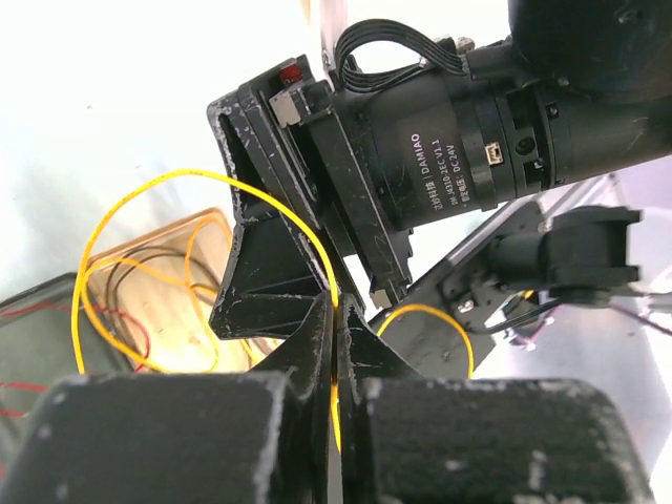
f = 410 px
Query: Guess how far the point at (420, 210) is from the lens.
Result: About 15.4 cm
Query: Determine whether the point at (32, 135) is positioned at a distance of less than 20 cm from the camera. Reply YES or NO.
Result: NO
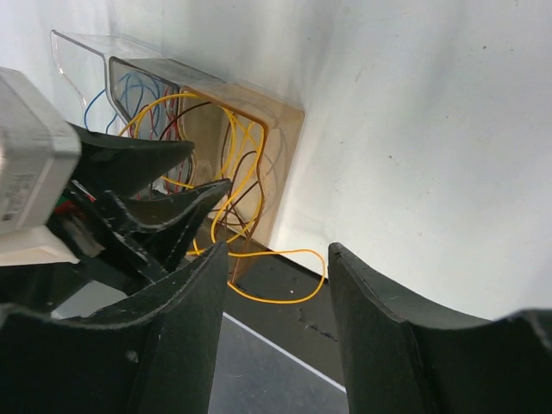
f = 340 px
Query: Guess how far the point at (265, 81) is from the lens.
Result: About 28.3 cm
Query: Determine whether the point at (507, 78) is positioned at a distance of less than 9 cm from the camera. Reply YES or NO.
Result: NO
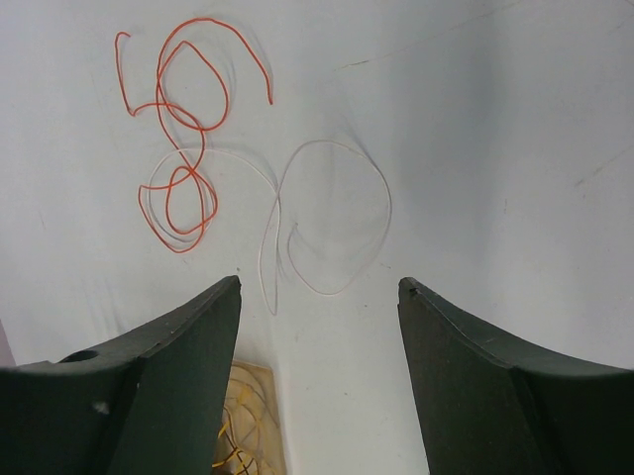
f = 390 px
Query: Guess how far the point at (462, 228) is from the lens.
Result: About 25.0 cm
Query: Determine whether the point at (58, 190) is positioned at a distance of less than 20 cm from the camera. Reply YES or NO.
Result: NO
